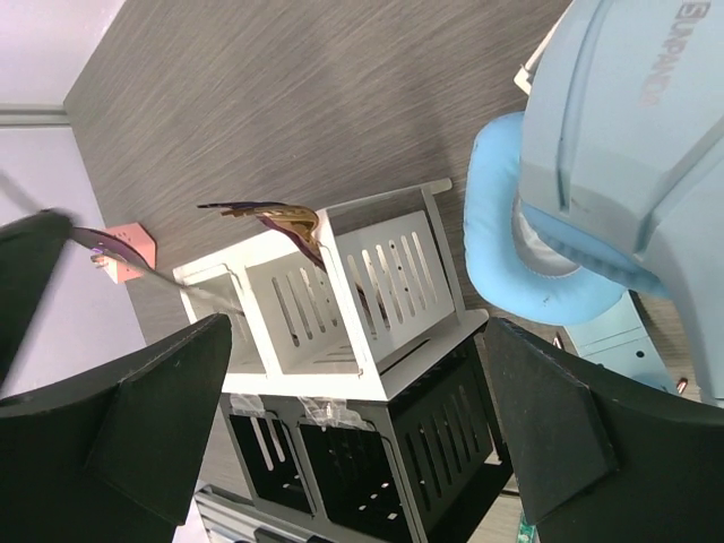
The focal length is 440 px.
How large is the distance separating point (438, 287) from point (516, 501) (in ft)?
0.643

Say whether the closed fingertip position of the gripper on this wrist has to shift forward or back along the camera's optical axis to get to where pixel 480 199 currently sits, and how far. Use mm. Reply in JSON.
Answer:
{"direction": "forward", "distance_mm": 79}

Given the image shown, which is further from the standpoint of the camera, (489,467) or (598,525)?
(489,467)

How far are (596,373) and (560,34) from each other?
12.0cm

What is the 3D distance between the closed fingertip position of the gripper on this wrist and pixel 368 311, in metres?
0.106

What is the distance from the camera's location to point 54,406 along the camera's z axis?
0.228ft

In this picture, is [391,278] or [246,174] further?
[246,174]

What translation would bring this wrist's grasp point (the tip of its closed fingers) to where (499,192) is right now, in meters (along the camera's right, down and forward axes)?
(0.072, -0.058, 0.075)

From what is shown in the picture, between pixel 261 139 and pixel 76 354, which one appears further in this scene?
pixel 76 354

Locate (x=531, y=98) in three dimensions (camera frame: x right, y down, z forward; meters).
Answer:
(0.054, -0.056, 0.143)

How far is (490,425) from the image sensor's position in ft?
1.105

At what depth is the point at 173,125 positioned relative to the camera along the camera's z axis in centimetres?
53.7

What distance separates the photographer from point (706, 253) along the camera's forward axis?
0.101 meters

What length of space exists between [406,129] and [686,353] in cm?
23.1

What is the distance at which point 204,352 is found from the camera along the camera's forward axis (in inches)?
4.91

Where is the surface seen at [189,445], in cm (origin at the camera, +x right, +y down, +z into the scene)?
(-4.6, 4.6, 11.6)

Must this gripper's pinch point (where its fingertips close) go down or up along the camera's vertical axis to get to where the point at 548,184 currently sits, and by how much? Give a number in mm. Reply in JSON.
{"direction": "up", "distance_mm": 44}

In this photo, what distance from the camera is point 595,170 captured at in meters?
0.120

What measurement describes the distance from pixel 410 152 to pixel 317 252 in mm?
138

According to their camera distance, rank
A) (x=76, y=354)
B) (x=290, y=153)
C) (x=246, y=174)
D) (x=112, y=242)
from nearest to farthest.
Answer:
1. (x=112, y=242)
2. (x=290, y=153)
3. (x=246, y=174)
4. (x=76, y=354)

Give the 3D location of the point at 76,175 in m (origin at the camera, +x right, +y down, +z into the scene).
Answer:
(-0.500, -0.165, 0.762)

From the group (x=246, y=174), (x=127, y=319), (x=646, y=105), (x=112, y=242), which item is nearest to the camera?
(x=646, y=105)

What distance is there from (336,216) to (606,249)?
14.4 centimetres

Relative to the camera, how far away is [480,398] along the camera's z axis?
1.084 ft

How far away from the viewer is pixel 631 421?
69mm

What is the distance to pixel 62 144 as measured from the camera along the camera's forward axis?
75.5cm

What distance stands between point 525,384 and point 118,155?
70.8 centimetres
